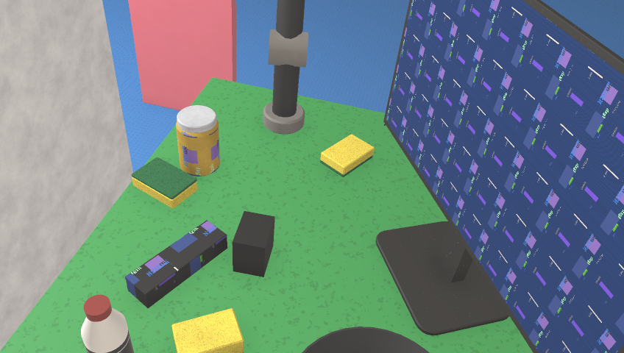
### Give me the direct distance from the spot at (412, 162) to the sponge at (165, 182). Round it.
46 cm

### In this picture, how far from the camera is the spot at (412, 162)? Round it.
95 cm

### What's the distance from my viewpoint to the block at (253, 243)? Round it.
83 cm

